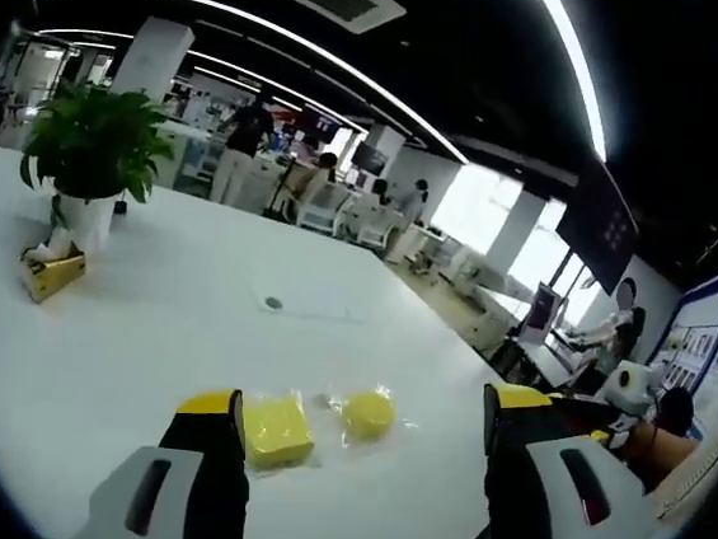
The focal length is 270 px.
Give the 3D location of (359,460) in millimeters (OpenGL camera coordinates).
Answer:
(-1, -278, -320)

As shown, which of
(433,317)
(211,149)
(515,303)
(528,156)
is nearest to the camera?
(433,317)

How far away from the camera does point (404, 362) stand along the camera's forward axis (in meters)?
0.627

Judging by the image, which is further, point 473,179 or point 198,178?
point 473,179

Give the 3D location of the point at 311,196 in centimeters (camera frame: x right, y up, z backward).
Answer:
(-46.1, 71.3, -254.3)

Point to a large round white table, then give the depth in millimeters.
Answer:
(141, 329), 311 millimeters

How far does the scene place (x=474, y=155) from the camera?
5.205 m

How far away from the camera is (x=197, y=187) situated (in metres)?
2.656

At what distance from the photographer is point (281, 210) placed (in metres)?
2.971

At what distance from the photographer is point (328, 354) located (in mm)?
523

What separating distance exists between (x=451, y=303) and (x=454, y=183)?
118.36 inches

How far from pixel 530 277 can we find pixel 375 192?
326.3 cm

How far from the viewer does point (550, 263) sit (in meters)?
3.991

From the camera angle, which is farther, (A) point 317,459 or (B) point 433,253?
(B) point 433,253

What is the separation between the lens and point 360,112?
20.324ft

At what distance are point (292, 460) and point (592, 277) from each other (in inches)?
73.90

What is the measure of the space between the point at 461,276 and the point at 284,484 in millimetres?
5262

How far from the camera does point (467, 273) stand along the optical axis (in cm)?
499.9
